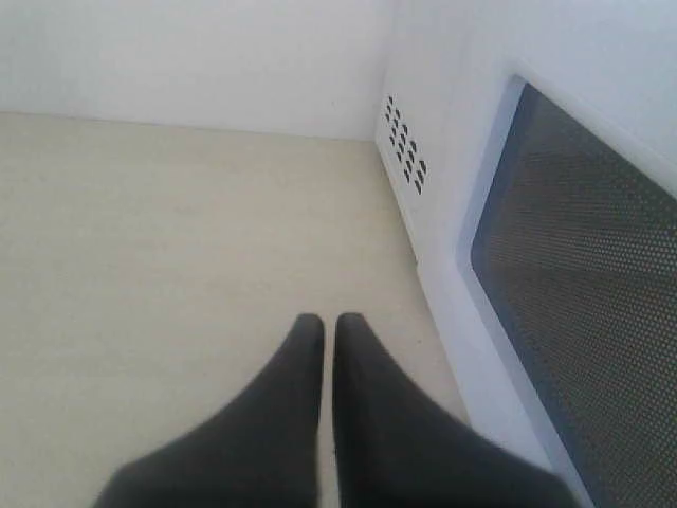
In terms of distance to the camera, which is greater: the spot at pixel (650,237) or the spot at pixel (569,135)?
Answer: the spot at pixel (569,135)
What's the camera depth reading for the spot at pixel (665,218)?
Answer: ~188 mm
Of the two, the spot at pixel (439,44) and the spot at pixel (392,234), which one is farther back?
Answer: the spot at pixel (392,234)
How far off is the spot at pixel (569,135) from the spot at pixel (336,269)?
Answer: ~241 mm
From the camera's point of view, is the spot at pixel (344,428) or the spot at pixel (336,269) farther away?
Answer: the spot at pixel (336,269)
